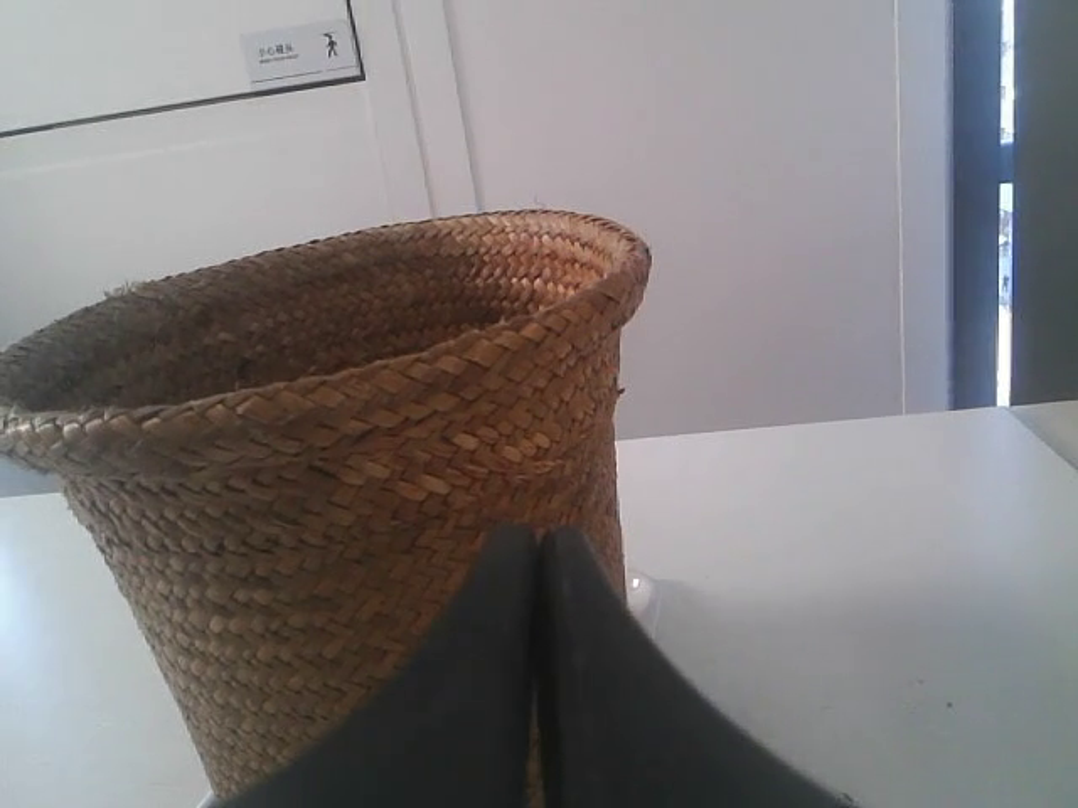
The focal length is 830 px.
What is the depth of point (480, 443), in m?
0.253
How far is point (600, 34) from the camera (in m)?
1.042
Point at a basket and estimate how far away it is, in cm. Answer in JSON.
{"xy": [290, 436], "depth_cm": 22.0}
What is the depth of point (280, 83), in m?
1.095
